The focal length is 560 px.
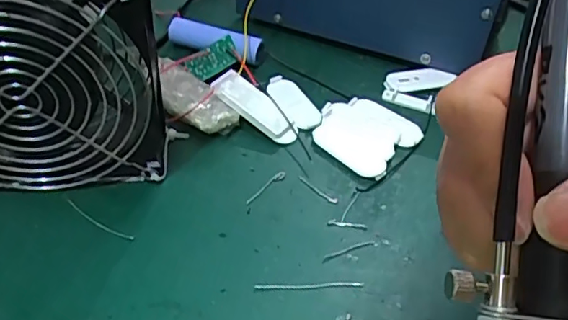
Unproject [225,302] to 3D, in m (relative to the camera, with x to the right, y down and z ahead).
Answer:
(-0.027, 0.065, 0.258)

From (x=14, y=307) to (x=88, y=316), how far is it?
0.033 m

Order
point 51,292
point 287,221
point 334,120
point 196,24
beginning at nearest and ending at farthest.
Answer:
point 51,292
point 287,221
point 334,120
point 196,24

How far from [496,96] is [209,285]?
0.532 feet

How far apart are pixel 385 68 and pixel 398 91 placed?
32 millimetres

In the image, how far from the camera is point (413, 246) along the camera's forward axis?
284mm

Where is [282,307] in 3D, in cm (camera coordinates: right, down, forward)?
(-0.1, 6.7, 25.7)

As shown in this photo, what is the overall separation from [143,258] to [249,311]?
58mm

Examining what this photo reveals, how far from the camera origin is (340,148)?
0.323 meters

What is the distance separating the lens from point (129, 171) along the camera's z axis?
0.300m

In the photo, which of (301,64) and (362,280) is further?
(301,64)

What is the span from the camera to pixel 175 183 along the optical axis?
307 millimetres

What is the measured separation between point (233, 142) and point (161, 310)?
0.115m

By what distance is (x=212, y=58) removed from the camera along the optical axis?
36.5 cm

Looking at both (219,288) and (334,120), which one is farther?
(334,120)

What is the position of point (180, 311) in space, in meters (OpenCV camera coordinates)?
(-0.046, 0.068, 0.253)

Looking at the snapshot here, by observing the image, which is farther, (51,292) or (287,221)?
(287,221)

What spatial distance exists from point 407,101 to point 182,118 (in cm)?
14.3

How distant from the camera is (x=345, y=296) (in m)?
0.263

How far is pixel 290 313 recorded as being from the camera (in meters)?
0.255

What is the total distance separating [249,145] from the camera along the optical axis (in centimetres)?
33.1

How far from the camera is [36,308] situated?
0.251 m

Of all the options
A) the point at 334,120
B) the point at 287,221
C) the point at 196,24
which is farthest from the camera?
the point at 196,24
